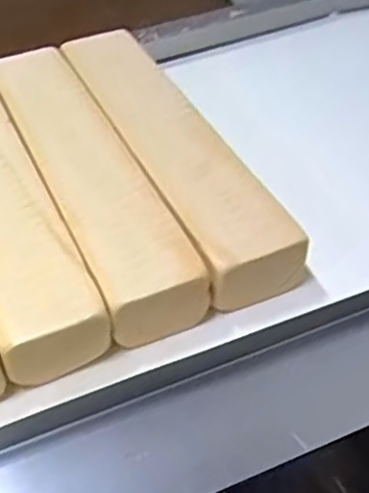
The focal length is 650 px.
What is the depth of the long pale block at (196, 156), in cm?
59.7
